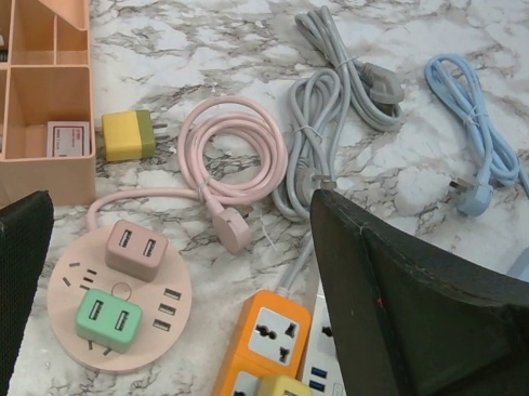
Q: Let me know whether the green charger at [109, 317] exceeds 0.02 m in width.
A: Yes
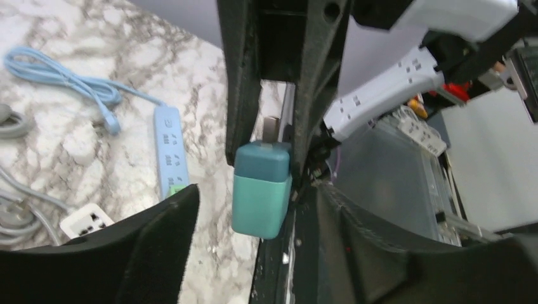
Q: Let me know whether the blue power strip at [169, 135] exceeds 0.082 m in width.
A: No
